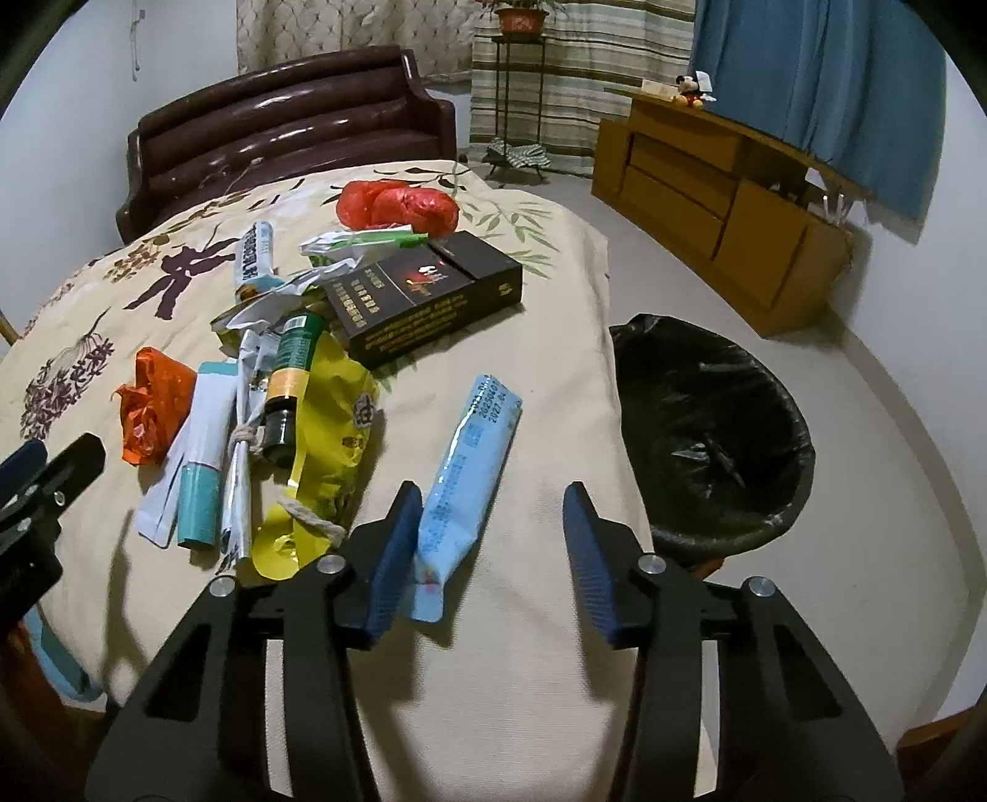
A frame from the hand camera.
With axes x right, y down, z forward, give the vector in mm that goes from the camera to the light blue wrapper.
(-7, 21, 119)

